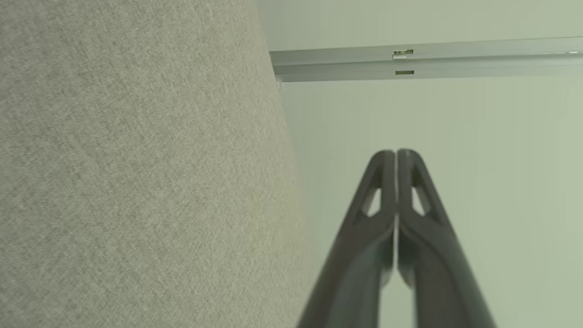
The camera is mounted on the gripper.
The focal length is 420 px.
Tell me the distance from the viewpoint to the spot at pixel (226, 177).
12.4 in
ok so the spot at pixel (35, 95) and the spot at pixel (286, 234), which one is further away from the camera in this shot
the spot at pixel (286, 234)
Say which is nearer to the lens: the spot at pixel (413, 101) or the spot at pixel (488, 259).
the spot at pixel (413, 101)
Which is at less depth: the spot at pixel (51, 250) or the spot at pixel (334, 158)?
the spot at pixel (51, 250)
How far apart, point to point, are the spot at pixel (226, 177) and the spot at pixel (286, 234)?
5.8 in
What's the spatial distance between the spot at pixel (334, 158) and the spot at pixel (413, 101)?
8.9 in
